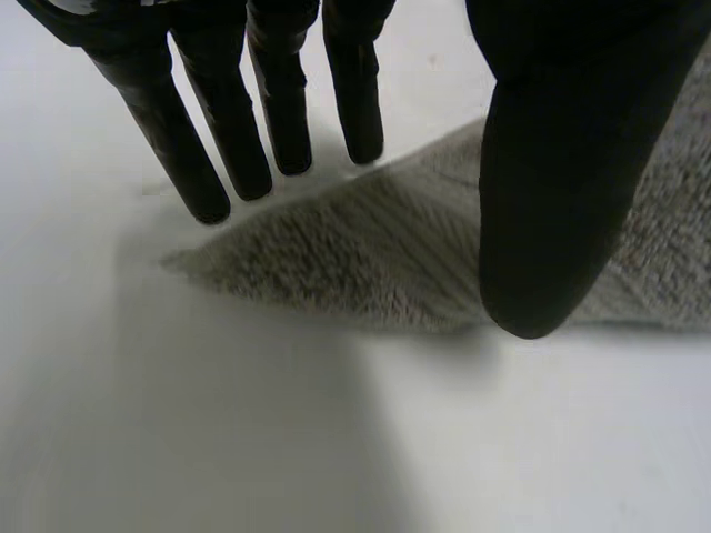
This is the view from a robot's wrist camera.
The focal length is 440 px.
Operator: How distant is pixel [672, 499] from pixel [34, 365]? [centimetres] Roughly is fine.
Robot: 17 centimetres
Operator: Depth of pixel [34, 365] from the viewer? [centimetres] Roughly is fine.
Robot: 13 centimetres
Operator: Along the viewing direction, how far away is pixel [314, 493]? [centimetres] Roughly is fine.
Robot: 10 centimetres
Operator: Say how far pixel [314, 493] is from pixel [411, 74]. [centimetres] Roughly is fine.
Robot: 20 centimetres
Operator: quick q: pixel [411, 74] farther from cam than pixel [672, 499]? Reply YES or NO.
Robot: YES
Operator: Could you estimate how far pixel [448, 466] is from the camera? [centimetres] Roughly is fine.
Robot: 11 centimetres
Operator: Depth of pixel [50, 327] from the viewer? [centimetres] Roughly is fine.
Robot: 14 centimetres
Operator: How far away does pixel [47, 345] sit from the point where this was shot? [centimetres] Roughly is fine.
Robot: 13 centimetres
